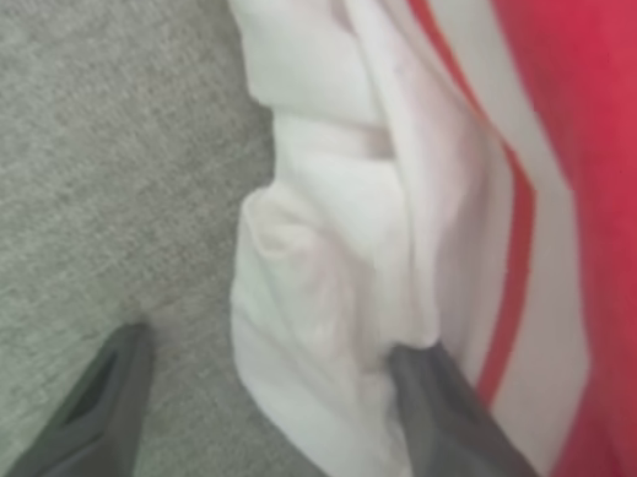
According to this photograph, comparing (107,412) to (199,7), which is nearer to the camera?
(107,412)

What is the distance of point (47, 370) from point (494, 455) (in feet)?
0.224

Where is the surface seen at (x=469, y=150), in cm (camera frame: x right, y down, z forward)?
(2.3, -1.3, 9.4)

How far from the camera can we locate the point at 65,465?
0.227 ft

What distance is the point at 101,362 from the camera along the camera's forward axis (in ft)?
0.282

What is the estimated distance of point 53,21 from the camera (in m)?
0.101

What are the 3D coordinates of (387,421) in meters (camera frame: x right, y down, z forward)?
(0.011, 0.029, 0.094)

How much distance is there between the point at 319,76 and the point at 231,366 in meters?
0.047

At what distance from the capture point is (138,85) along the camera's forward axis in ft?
0.333

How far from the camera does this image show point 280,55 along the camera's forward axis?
9.2 centimetres

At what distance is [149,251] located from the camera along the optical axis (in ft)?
0.320

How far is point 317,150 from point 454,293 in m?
0.032

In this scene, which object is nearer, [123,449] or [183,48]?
[123,449]

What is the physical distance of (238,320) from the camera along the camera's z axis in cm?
9.3

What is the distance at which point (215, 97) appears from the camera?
4.06 inches

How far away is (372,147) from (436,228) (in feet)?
0.052

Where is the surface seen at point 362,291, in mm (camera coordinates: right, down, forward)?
(6, 8, 91)

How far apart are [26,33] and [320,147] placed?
53mm

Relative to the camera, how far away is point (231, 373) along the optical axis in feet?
0.318

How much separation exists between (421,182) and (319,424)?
4.1 centimetres
